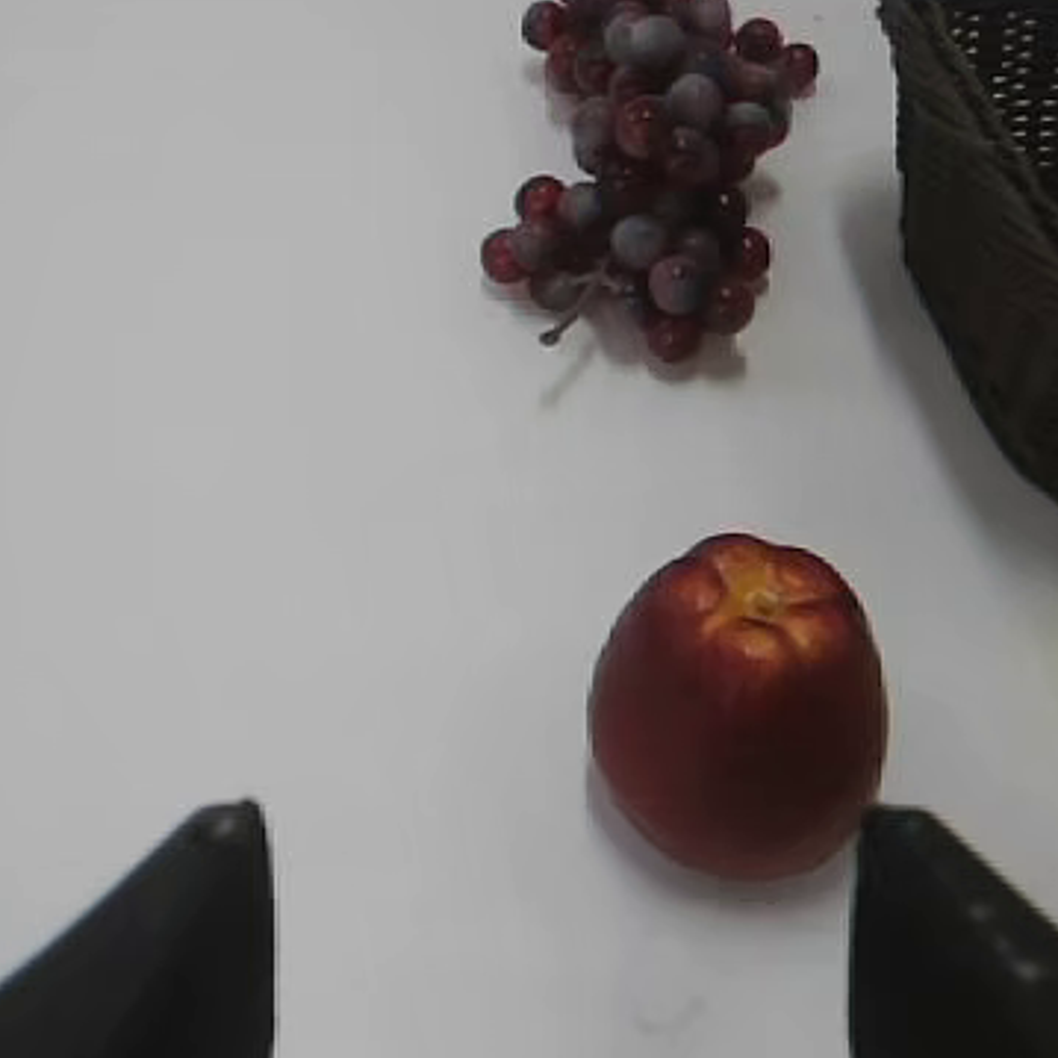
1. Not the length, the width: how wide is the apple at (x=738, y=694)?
Approx. 6.8 cm
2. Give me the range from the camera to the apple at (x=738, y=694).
Approx. 31.0 cm
